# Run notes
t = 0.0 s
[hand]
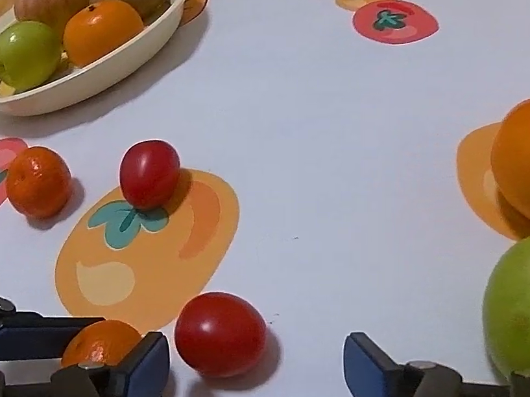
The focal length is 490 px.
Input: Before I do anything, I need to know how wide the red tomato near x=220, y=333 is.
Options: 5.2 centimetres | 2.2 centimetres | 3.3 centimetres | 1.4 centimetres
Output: 3.3 centimetres
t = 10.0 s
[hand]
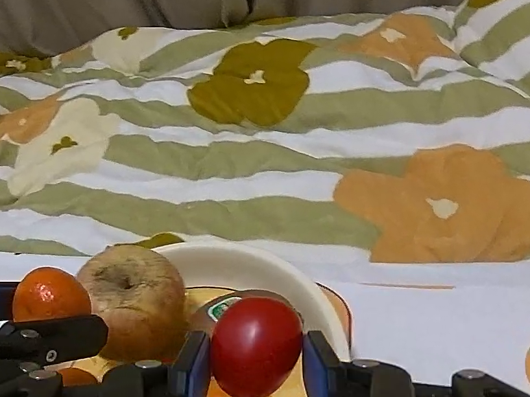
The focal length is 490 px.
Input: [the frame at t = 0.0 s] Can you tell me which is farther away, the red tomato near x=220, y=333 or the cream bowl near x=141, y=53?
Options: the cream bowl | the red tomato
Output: the cream bowl
